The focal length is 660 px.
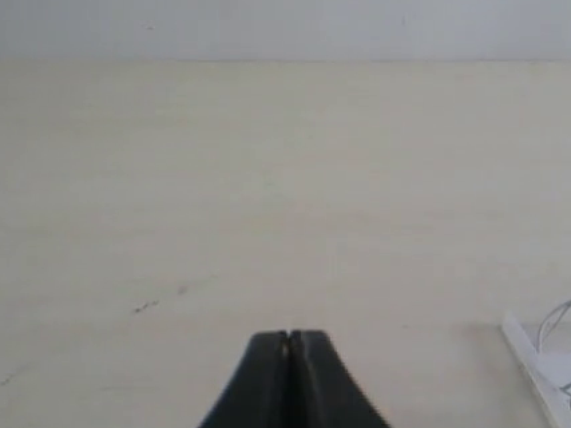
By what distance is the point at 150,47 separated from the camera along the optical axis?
2.251ft

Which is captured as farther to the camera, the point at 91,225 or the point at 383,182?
the point at 383,182

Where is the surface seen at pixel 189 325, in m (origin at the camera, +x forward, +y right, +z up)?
(0.379, -0.055, -0.064)

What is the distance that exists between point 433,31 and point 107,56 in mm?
350

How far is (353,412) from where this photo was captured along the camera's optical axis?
8.7 cm

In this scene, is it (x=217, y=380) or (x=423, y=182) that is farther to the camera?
(x=423, y=182)

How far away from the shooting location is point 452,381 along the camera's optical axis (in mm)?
353

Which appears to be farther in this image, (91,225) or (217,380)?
(91,225)

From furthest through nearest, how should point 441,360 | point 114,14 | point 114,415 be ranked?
1. point 114,14
2. point 441,360
3. point 114,415

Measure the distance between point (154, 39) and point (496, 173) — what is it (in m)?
0.371

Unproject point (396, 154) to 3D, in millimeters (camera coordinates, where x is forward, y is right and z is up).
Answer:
(552, 93, 50)

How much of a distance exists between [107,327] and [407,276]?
0.613ft

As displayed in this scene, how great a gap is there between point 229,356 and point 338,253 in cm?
11.5

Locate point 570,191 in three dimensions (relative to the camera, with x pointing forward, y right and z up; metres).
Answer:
(0.513, 0.220, 0.017)

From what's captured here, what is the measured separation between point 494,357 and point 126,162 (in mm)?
311

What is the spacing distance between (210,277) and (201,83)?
299 mm

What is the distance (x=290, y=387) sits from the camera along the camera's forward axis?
0.096 m

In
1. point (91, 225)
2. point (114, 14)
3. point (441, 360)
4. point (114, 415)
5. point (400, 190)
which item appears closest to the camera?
point (114, 415)

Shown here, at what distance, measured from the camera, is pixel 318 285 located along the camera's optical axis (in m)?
0.412

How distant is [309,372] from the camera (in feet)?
0.323

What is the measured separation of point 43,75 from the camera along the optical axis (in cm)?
65.0

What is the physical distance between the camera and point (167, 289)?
15.83 inches

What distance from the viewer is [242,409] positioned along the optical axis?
8.8cm
